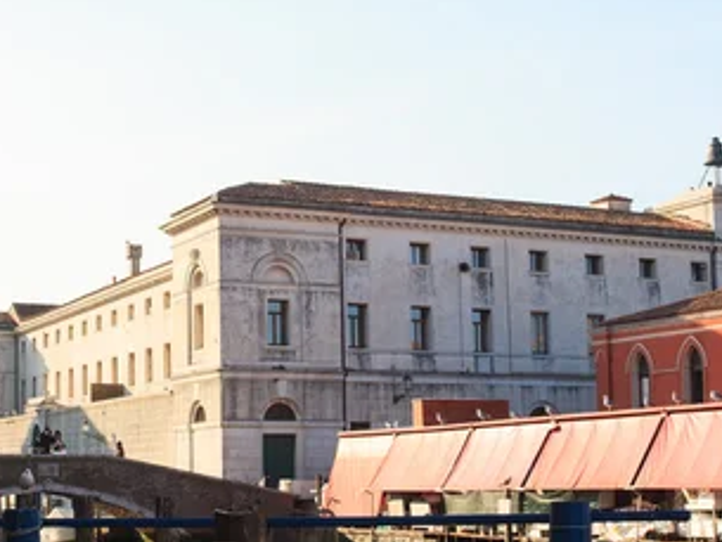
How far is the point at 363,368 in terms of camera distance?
39036mm

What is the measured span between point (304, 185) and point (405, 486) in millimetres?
11574

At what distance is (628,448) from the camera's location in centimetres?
2680

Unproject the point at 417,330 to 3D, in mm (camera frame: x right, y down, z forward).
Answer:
(1556, 1632, 40400)

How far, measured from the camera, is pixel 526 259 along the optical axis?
138 feet

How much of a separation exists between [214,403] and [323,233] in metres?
5.40

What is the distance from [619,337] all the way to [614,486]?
10.5 metres

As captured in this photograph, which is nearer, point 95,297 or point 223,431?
point 223,431

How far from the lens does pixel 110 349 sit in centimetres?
4778

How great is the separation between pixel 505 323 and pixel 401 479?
10.1 meters

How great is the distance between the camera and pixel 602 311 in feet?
141

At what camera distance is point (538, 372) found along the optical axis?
137ft

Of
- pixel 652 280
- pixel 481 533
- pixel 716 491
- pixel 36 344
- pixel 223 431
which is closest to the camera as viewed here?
pixel 716 491

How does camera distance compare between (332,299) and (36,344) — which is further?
(36,344)

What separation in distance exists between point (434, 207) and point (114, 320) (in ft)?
40.3

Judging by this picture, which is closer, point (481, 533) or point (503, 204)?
point (481, 533)

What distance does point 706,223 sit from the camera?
45.4 metres

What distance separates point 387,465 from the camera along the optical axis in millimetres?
32934

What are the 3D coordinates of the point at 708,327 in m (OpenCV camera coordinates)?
(7.91, 1.31, 33.89)

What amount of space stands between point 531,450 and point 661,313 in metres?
8.16

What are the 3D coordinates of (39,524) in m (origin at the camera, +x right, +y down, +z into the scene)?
(-1.45, 1.14, 6.50)

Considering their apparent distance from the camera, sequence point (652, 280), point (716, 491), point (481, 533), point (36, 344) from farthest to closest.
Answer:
point (36, 344)
point (652, 280)
point (481, 533)
point (716, 491)

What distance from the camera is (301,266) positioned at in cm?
3847
